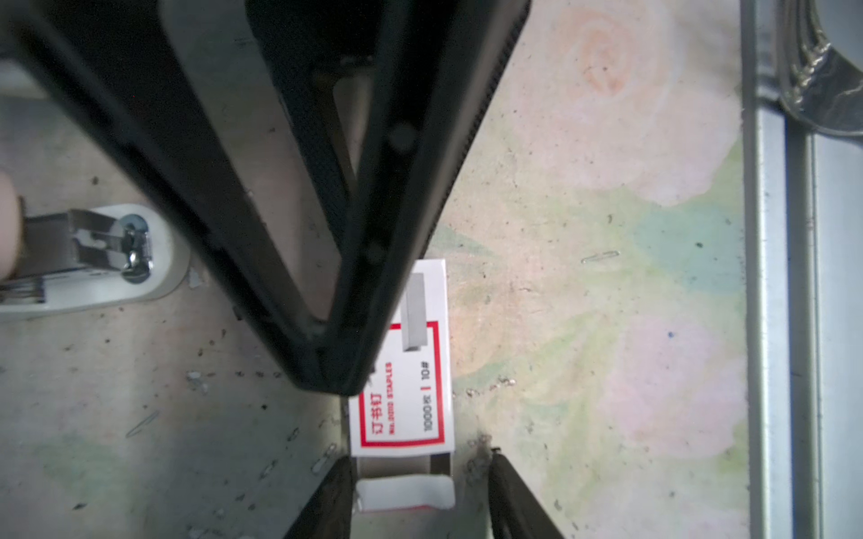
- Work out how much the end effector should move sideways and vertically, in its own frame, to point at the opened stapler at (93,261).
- left by 0.084 metres / up by 0.060 metres
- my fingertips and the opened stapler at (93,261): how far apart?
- about 0.104 metres
